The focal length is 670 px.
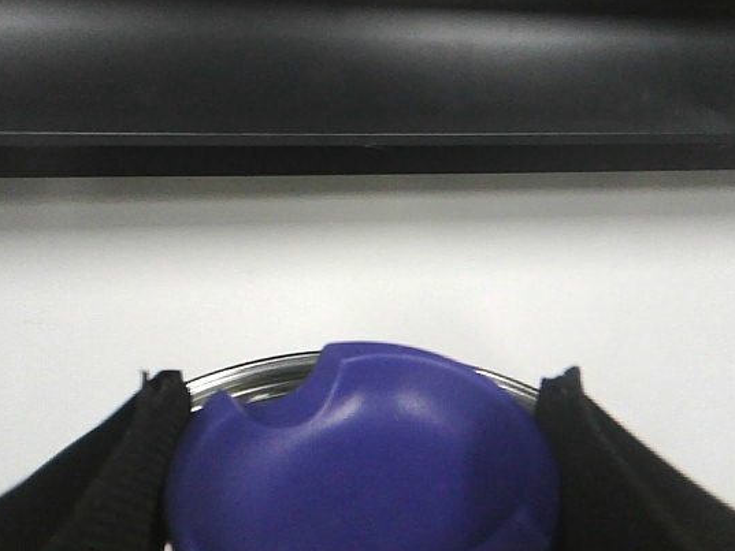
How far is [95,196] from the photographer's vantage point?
39.2 cm

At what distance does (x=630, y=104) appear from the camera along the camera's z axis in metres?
0.388

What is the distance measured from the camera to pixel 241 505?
0.108 metres

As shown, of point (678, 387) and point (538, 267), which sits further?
point (678, 387)

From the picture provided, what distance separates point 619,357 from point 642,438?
0.238ft

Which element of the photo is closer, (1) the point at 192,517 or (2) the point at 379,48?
(1) the point at 192,517

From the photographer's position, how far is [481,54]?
14.57 inches

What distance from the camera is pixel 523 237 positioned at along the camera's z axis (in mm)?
454

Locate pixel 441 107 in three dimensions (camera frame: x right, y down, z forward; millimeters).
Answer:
(41, -93, 366)

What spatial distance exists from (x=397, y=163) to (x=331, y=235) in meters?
0.088

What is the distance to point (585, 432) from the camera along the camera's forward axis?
0.095 meters

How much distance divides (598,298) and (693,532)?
426mm

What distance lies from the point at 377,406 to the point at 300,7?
11.22 inches

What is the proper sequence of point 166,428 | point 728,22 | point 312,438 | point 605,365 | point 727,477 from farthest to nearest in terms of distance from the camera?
point 727,477 → point 605,365 → point 728,22 → point 312,438 → point 166,428

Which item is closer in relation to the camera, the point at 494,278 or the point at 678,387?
the point at 494,278

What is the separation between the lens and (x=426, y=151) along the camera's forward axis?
1.161 ft

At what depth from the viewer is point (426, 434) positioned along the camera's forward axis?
118 mm

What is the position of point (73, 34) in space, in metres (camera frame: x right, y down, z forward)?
(-0.146, -0.120, 0.330)

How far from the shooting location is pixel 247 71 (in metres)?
0.346

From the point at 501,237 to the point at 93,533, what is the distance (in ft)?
1.313

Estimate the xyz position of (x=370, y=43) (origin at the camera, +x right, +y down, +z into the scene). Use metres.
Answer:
(0.001, -0.126, 0.358)

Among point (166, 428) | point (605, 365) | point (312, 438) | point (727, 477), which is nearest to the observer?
point (166, 428)

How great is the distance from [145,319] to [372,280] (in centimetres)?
14.4
